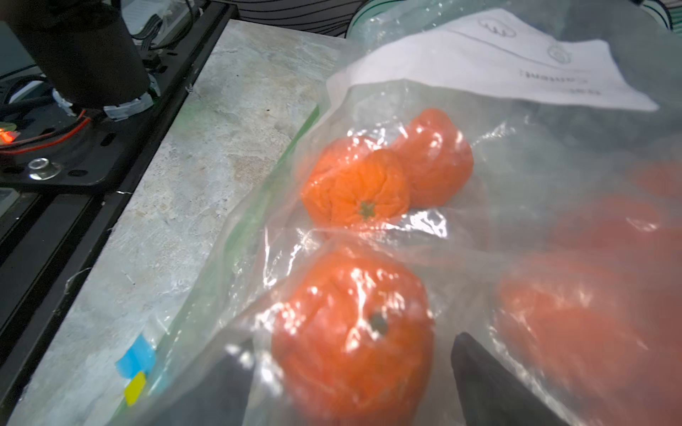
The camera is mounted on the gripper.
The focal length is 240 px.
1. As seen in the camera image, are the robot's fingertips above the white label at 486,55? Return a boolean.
False
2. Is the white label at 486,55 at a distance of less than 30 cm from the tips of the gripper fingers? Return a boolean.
True
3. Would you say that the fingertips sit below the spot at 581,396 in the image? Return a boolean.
False
